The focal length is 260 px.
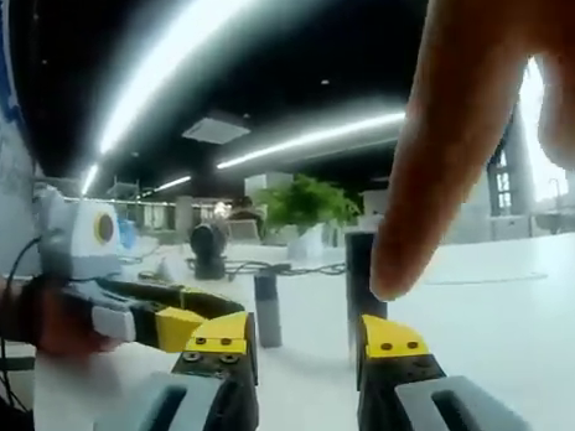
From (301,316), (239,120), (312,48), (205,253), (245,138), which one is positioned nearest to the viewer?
(301,316)

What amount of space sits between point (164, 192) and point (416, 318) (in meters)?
5.377

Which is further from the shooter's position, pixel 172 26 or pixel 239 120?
pixel 239 120

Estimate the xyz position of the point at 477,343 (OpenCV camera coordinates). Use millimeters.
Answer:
(185, 137, 191)

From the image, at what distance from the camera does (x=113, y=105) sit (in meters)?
2.909

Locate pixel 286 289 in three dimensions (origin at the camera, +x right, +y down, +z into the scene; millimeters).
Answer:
(-3, 152, 527)

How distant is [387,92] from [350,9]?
4.923ft

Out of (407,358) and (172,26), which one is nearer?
(407,358)

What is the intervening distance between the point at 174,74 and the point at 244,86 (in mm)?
896

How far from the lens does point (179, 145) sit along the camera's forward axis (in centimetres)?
440.2

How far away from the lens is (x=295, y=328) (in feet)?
1.051

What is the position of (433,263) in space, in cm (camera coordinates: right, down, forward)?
(37.6, 13.3, 60.7)

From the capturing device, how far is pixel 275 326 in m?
0.263

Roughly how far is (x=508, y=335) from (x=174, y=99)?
374.9cm

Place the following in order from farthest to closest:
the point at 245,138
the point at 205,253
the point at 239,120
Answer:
1. the point at 245,138
2. the point at 239,120
3. the point at 205,253

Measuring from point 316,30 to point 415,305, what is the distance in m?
2.491

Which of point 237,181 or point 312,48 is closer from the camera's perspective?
point 312,48

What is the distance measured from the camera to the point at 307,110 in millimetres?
3527

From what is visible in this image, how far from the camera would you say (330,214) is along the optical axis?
93.4 cm

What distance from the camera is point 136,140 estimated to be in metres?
4.049

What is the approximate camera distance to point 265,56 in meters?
2.382

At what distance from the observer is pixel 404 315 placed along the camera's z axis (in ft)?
1.041

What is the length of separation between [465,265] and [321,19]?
230.7 cm
